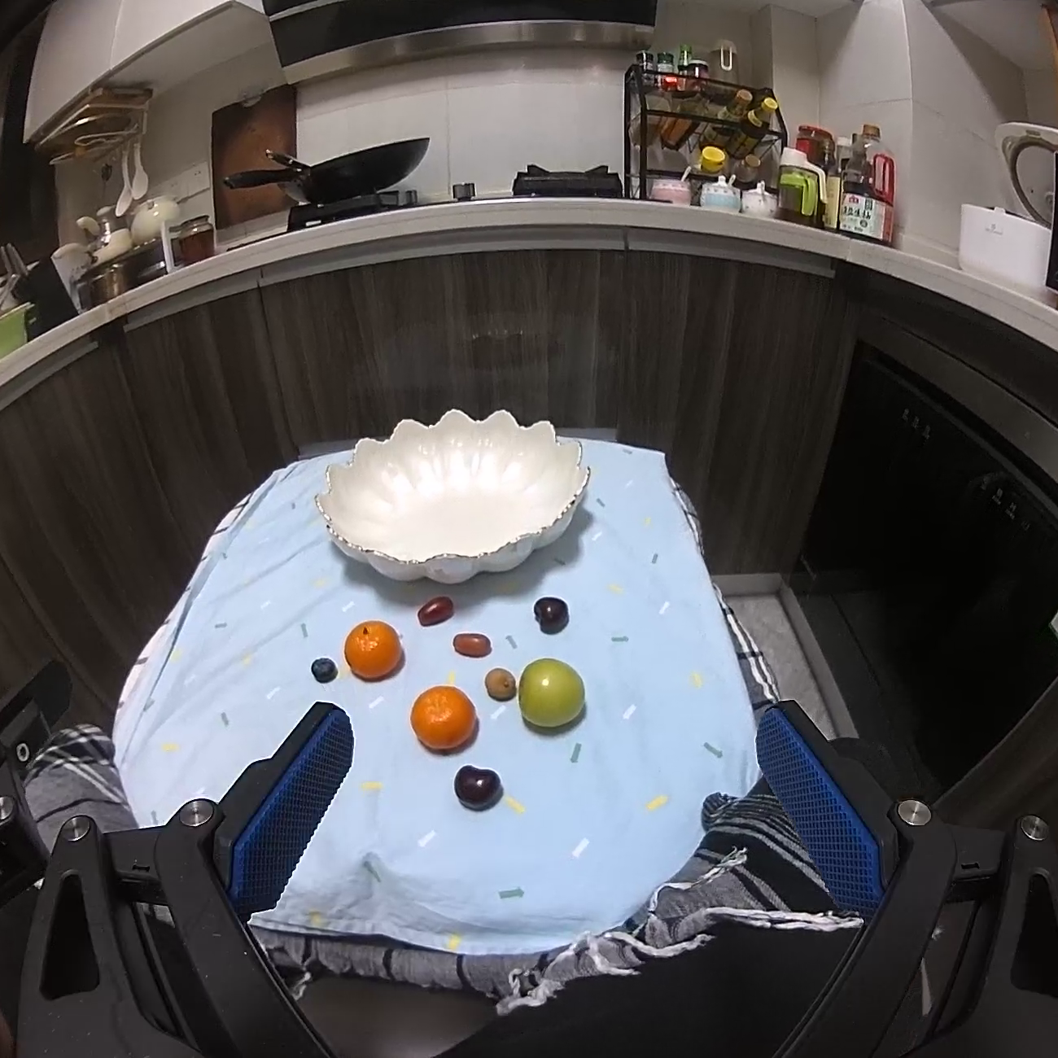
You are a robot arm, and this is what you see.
Before I pick it up, is the green apple wider than 2 cm?
A. Yes
B. No
-> A
From where the camera stands, is the white scalloped bowl or the green apple closer?
A. the white scalloped bowl
B. the green apple
-> B
Determine the distance from the white scalloped bowl near (458,497) to the green apple near (548,684).
A. 50.3 cm
B. 31.4 cm
-> B
